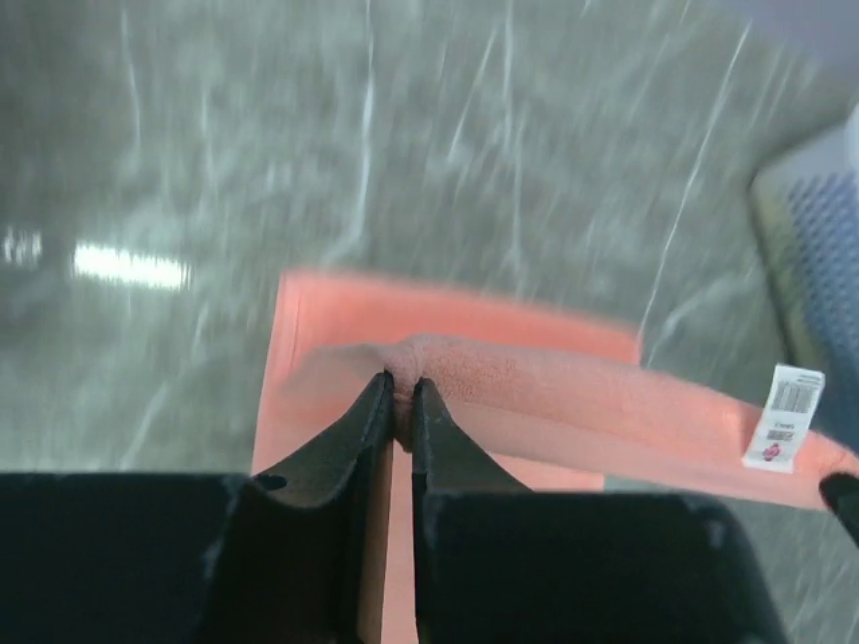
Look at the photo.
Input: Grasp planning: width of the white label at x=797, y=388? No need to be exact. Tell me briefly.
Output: Maybe 2 cm.
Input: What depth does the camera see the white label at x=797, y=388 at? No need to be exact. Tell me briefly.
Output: 22 cm from the camera.
